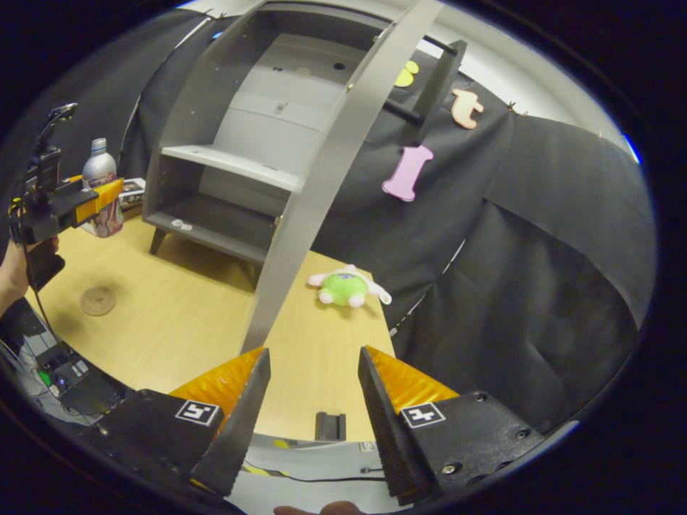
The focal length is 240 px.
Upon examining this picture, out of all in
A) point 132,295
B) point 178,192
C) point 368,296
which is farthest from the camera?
point 368,296

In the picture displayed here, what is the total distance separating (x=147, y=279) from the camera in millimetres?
349

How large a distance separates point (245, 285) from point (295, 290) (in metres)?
0.13

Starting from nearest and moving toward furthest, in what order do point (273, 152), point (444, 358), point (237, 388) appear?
point (237, 388)
point (273, 152)
point (444, 358)

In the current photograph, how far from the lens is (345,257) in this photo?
3.280ft

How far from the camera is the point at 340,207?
910 mm

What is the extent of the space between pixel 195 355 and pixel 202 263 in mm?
292

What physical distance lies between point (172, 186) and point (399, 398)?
602mm

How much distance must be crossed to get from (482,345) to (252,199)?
41.74 inches

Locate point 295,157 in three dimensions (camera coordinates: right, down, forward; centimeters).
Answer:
(-13.0, -32.5, 59.1)

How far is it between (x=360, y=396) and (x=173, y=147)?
0.69 meters

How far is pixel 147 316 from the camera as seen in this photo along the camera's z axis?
0.933ft

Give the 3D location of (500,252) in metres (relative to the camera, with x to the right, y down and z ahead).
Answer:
(0.678, -0.030, 0.821)

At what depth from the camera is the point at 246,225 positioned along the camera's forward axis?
54.3 cm

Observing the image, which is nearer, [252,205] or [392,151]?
[252,205]

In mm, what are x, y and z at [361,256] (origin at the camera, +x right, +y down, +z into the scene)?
(78, -5, 1006)

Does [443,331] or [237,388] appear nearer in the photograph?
[237,388]

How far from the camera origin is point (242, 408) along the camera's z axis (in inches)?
2.81

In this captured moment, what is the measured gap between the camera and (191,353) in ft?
0.93

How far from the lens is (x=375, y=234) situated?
3.184ft

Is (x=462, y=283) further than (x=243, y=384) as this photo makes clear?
Yes

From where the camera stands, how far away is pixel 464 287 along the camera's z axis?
3.063 feet

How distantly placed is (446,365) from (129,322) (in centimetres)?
111.0
